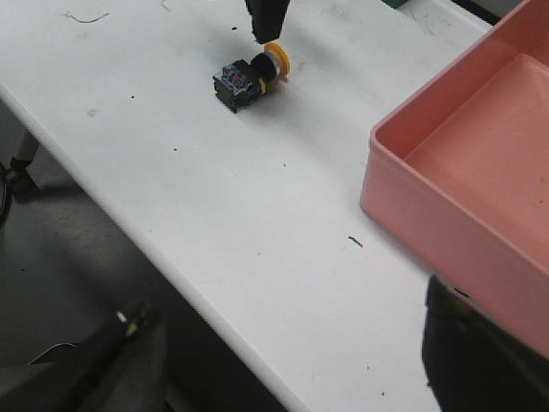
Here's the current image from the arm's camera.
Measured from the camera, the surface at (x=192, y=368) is 107.4 centimeters away.
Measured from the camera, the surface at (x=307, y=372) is 35.8 centimeters away.
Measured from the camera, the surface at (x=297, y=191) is 44.0 centimeters away.
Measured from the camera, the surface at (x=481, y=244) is 32.9 centimeters away.
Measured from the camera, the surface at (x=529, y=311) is 34.0 centimeters away.
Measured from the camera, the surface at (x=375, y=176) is 37.4 centimeters away.
